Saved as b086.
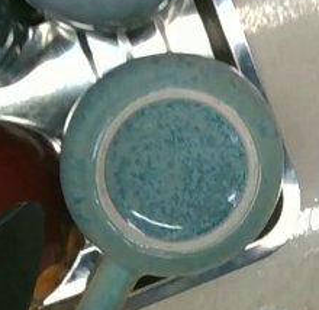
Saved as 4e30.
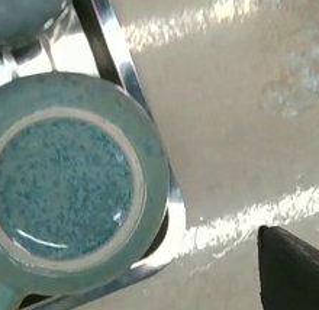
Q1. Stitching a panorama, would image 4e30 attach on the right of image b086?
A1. yes

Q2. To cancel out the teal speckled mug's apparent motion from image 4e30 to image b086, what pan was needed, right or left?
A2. right

